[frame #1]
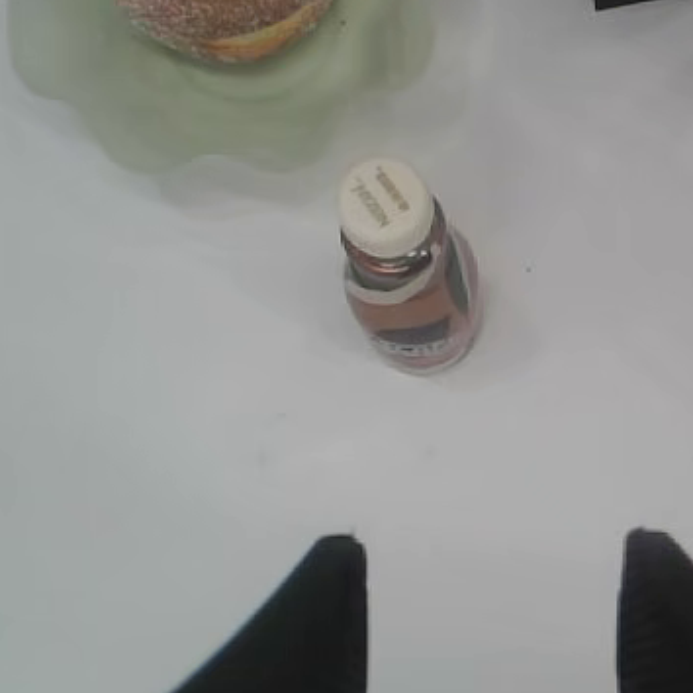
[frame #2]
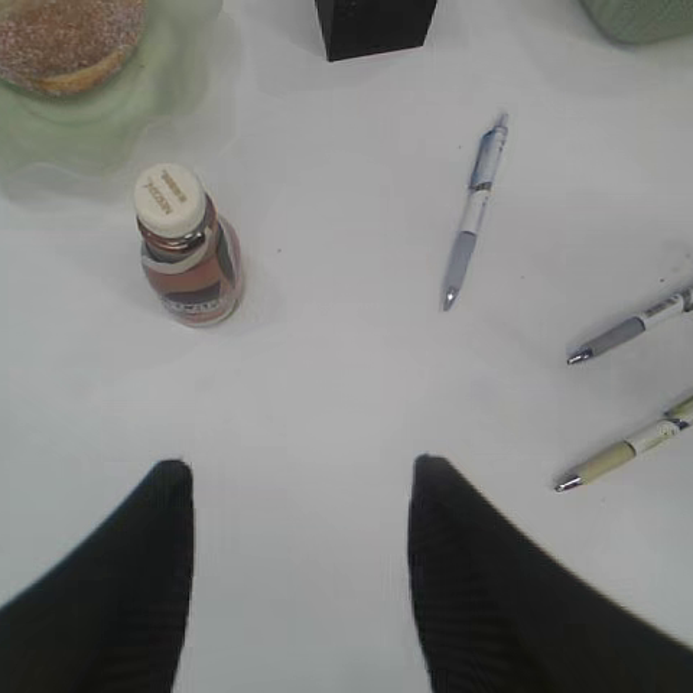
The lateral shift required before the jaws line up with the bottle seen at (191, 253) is 2.0 in to the left.
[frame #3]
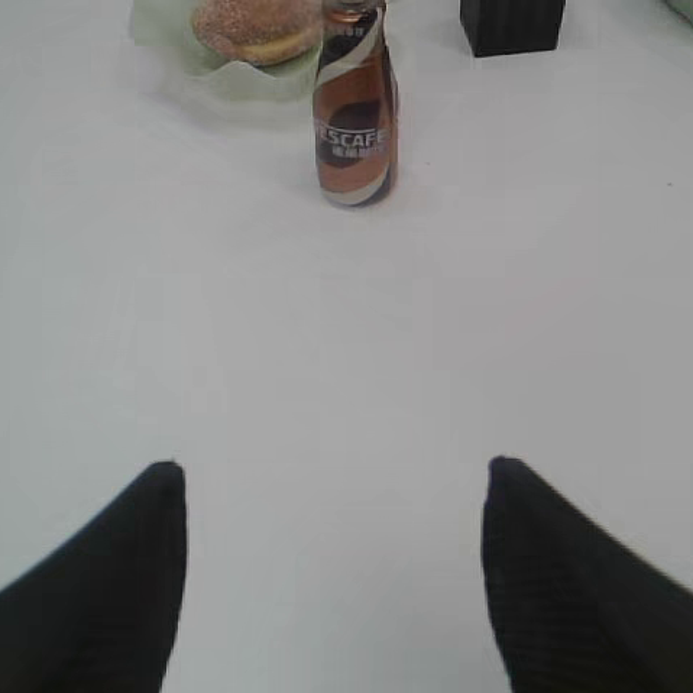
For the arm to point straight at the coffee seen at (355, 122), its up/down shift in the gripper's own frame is 1.2 in up.
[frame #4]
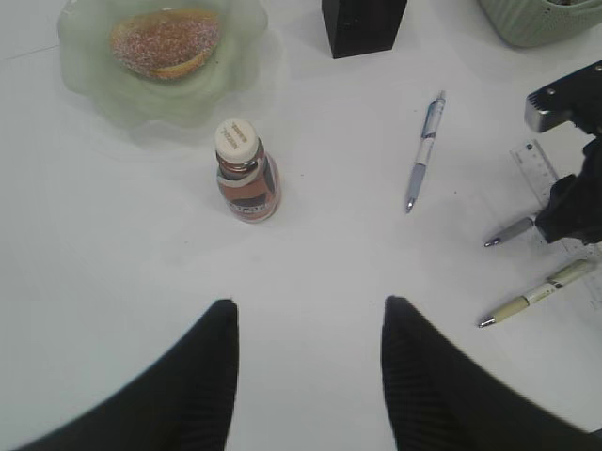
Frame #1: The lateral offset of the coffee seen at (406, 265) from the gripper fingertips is 1.1 in to the left.
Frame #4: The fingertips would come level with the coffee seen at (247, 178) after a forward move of 10.3 in.
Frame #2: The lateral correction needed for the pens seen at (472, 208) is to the right.
